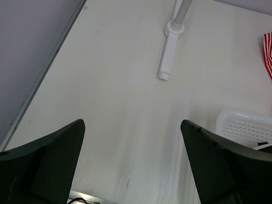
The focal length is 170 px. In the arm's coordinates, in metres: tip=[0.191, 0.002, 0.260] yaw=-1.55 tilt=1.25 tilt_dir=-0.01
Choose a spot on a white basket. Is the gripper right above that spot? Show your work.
White basket: pixel (242, 127)
Where the gripper would land: (126, 152)
Offset right in the picture ≈ 0.251 m
Offset up in the picture ≈ 0.049 m
Picture right, in the arm's axes = (cos(yaw), sin(yaw)) = (cos(-1.55), sin(-1.55)) = (0.021, -1.000)
Picture up, in the arm's axes = (-sin(yaw), cos(yaw)) = (1.000, 0.021)
Move = offset right · picture right + offset up · picture up = 0.251 · (0.021, -1.000) + 0.049 · (1.000, 0.021) = (0.054, -0.250) m
Target = tip + move = (0.191, 0.002) + (0.054, -0.250) = (0.245, -0.248) m
Distance to move = √(0.054² + (-0.250)²) = 0.256 m
Lined up (within 0.02 m)? 0.256 ≥ 0.02, so no
